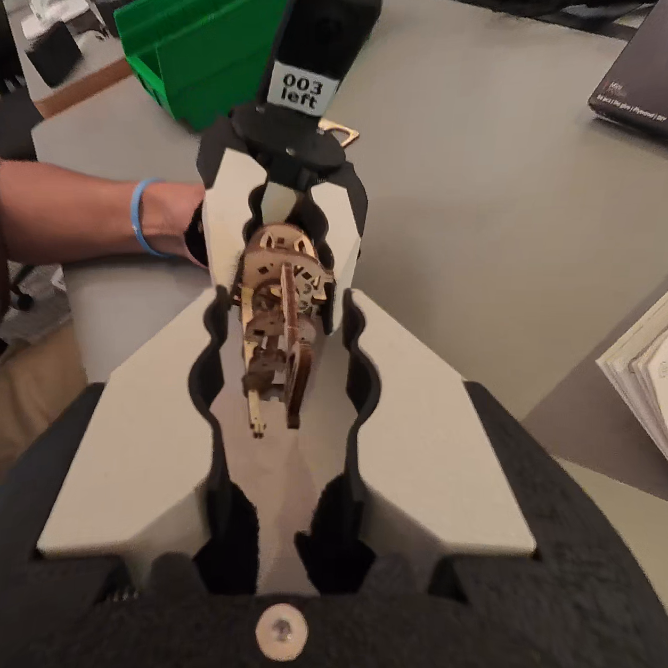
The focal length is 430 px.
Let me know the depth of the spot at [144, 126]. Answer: approx. 0.56 m
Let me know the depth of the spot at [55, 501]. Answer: approx. 0.06 m
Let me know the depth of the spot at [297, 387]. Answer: approx. 0.15 m
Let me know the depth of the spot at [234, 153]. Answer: approx. 0.23 m
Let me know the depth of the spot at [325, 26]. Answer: approx. 0.22 m
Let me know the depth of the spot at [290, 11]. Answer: approx. 0.22 m
